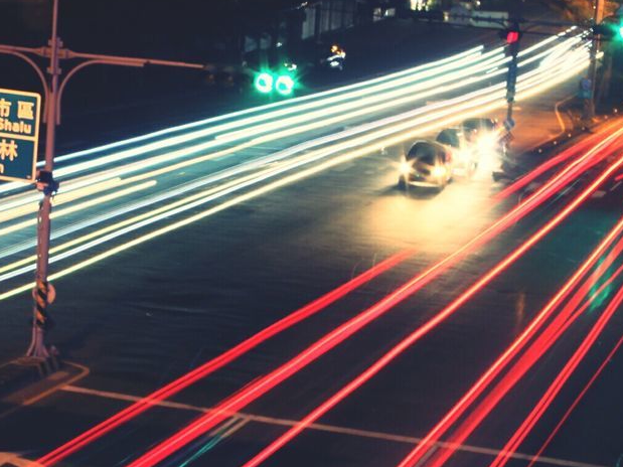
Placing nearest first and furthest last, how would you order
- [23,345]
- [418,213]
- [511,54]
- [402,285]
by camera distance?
[23,345], [402,285], [418,213], [511,54]

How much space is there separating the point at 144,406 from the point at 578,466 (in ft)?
22.4

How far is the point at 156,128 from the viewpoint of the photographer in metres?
55.3

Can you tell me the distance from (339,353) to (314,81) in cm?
5118

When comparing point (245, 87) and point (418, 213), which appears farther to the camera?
point (418, 213)

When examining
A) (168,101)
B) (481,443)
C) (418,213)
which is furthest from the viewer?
(168,101)

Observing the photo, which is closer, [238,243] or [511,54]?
[238,243]

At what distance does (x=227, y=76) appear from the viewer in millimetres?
27053

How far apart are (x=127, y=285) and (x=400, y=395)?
31.5 feet

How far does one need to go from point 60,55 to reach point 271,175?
72.7 feet

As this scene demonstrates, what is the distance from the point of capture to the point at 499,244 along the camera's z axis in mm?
38000

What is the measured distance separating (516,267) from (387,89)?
38.4 m

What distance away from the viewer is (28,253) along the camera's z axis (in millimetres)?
33496

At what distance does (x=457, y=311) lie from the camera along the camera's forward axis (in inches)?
1176

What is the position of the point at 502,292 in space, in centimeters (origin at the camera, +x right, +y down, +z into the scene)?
(430, 133, 3195)

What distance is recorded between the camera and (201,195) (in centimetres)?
4251

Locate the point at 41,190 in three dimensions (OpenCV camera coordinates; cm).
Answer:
(-459, -73, 2423)

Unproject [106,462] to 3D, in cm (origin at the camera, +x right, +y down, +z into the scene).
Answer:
(-280, 313, 1945)

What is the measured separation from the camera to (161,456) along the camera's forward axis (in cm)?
1983

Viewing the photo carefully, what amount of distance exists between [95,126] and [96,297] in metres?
27.0

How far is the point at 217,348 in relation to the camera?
85.6 ft

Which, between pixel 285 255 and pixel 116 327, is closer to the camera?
pixel 116 327

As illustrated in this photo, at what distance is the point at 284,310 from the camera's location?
29.2m
